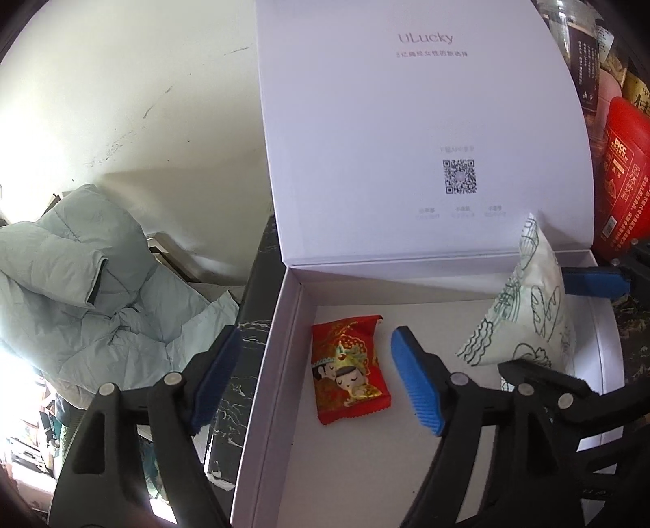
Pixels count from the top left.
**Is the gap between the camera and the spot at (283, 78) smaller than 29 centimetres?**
Yes

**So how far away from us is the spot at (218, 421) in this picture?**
~16.5 centimetres

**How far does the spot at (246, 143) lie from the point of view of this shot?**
~35.2 centimetres

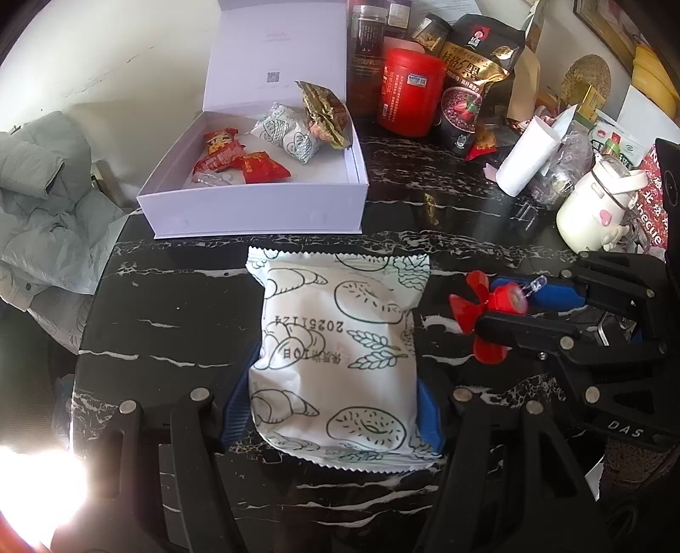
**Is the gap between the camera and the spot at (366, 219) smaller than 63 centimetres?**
Yes

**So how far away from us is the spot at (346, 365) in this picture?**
~8.5 centimetres

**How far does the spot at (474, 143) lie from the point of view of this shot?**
~36.0 centimetres

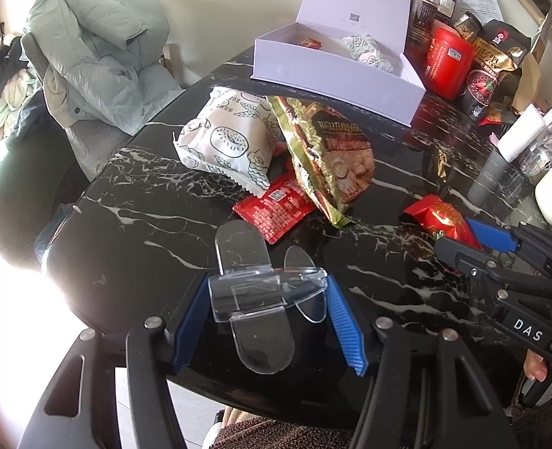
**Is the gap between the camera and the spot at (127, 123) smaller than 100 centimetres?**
Yes

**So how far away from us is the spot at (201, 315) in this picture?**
~9.3 centimetres

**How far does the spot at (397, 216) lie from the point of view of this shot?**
~17.5 centimetres

